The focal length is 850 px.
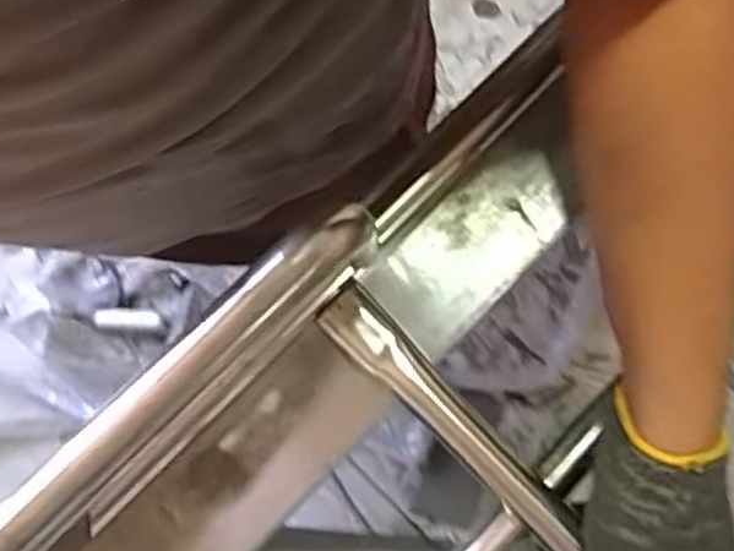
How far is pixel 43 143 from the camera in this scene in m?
0.346

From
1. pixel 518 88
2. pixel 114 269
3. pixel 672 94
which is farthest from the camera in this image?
pixel 114 269

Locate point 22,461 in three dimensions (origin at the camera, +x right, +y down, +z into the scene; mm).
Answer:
(-536, 284, 1418)

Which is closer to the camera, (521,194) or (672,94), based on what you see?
(672,94)

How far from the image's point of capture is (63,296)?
4.756ft

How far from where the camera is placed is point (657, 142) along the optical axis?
366 millimetres

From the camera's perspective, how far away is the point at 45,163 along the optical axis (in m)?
0.357

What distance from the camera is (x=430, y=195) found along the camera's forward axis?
490 mm

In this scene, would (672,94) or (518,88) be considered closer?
(672,94)

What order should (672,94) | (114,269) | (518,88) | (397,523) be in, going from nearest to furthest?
(672,94)
(518,88)
(397,523)
(114,269)

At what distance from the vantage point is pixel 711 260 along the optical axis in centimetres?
37.1

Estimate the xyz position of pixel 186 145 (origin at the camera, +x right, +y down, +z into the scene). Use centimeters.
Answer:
(-8.2, -6.1, 39.3)

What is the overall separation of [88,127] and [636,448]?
289 millimetres

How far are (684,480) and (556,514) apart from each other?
0.080 m

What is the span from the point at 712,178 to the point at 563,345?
3.486ft

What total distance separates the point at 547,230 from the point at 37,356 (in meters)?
1.141

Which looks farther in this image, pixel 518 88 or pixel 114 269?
pixel 114 269

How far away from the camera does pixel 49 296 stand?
4.741 ft

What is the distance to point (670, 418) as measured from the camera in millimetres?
393

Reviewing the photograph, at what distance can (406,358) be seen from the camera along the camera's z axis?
0.471m

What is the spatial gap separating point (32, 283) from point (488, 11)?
0.905 metres

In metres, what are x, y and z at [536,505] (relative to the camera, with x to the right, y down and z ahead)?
(0.090, 0.119, 0.453)

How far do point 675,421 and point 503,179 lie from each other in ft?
0.554
